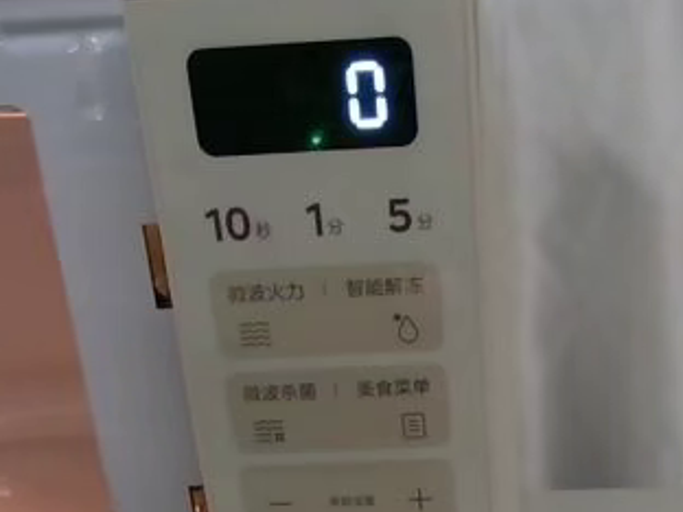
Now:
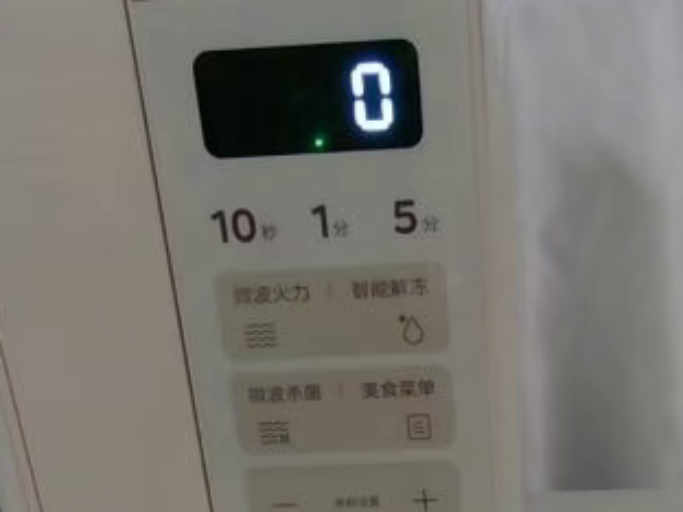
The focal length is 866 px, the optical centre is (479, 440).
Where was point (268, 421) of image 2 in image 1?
[263, 419]
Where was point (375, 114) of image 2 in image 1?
[369, 113]
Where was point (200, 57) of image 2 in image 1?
[194, 55]
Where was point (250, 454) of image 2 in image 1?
[246, 452]
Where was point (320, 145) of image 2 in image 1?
[316, 143]
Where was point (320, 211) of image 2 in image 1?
[315, 209]
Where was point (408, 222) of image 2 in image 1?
[402, 220]
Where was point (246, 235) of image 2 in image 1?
[240, 233]
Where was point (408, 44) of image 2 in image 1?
[402, 43]
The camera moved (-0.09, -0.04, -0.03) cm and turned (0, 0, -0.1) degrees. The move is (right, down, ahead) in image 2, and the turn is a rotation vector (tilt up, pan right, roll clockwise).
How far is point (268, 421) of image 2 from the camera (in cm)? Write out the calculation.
Same point in image 1: (263, 419)
Lens distortion: small
Corrected for the turn = (263, 419) rotated by (0, 0, 0.1) degrees = (263, 419)
Shift in x = 263 - 268 = -5 px, too small to triangulate
Estimated depth ~ 22.8 cm
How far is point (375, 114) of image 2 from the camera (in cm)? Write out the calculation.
Same point in image 1: (369, 113)
Lens distortion: small
Corrected for the turn = (369, 113) rotated by (0, 0, 0.1) degrees = (370, 113)
Shift in x = 370 - 375 = -5 px, too small to triangulate
Estimated depth ~ 20.1 cm
